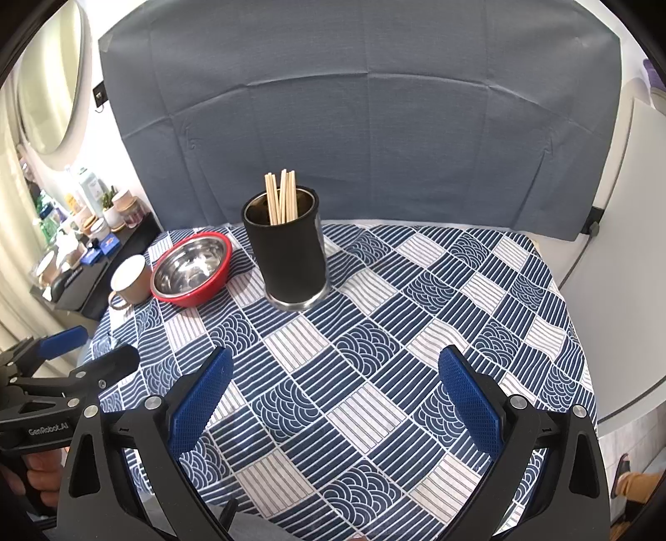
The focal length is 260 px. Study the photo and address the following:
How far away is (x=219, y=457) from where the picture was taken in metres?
0.250

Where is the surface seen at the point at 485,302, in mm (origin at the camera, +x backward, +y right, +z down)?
(-383, 265, 44)

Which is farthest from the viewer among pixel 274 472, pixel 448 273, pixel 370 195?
pixel 370 195

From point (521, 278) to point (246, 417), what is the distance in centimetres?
53.8

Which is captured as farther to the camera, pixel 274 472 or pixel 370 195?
pixel 370 195

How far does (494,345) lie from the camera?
12.94 inches

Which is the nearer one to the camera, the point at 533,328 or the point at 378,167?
the point at 533,328

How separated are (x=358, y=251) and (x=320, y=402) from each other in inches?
11.23

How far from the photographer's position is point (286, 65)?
31.1 centimetres

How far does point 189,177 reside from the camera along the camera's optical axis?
1.618 feet

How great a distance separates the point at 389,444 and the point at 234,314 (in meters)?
0.308

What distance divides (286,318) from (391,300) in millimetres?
171

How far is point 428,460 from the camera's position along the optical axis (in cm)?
23.4

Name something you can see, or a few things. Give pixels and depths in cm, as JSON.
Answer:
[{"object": "black cylindrical utensil holder", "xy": [287, 258], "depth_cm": 33.9}, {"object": "beige mug", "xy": [131, 280], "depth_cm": 39.8}, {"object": "patterned tablecloth", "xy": [374, 333], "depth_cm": 36.9}]

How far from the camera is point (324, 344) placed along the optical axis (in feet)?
1.183

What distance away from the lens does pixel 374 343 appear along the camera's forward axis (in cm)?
35.7

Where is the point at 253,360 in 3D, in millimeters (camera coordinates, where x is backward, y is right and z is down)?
(-350, -115, 123)

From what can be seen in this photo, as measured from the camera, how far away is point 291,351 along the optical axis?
35.8 cm
